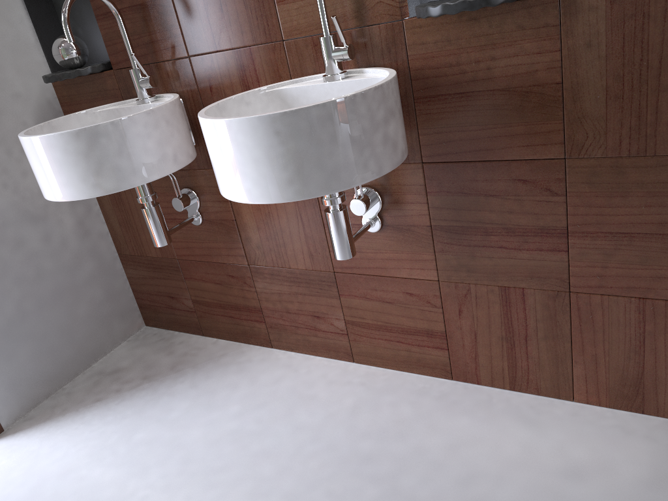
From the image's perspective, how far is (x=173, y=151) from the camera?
147 cm

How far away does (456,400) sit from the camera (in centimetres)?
154

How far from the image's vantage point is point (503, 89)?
119 cm

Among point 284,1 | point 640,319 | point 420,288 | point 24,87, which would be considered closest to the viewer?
point 640,319

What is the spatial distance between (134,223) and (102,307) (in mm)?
349

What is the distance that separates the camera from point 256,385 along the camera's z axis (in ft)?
5.82

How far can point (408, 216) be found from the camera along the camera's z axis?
1.44 m

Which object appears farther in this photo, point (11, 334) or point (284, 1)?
point (11, 334)

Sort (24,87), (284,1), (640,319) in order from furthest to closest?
(24,87) > (284,1) > (640,319)

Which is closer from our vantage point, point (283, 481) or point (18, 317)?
point (283, 481)

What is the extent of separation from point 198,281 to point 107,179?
0.66 m

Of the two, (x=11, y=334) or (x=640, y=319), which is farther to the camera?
(x=11, y=334)

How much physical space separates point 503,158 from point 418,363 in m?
0.66

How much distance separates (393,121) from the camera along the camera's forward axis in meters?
1.12

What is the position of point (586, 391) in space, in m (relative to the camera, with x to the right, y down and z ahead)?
(0.62, 0.34, 1.41)

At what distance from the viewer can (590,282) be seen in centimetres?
128

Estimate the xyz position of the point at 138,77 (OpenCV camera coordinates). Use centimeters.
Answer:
(-54, -48, 160)

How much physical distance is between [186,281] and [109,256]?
0.33m

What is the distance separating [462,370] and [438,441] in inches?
9.2

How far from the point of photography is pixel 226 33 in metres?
1.47

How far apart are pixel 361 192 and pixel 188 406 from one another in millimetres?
858

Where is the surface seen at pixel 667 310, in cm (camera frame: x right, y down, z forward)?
(71, 13, 123)

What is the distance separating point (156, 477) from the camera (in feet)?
4.91
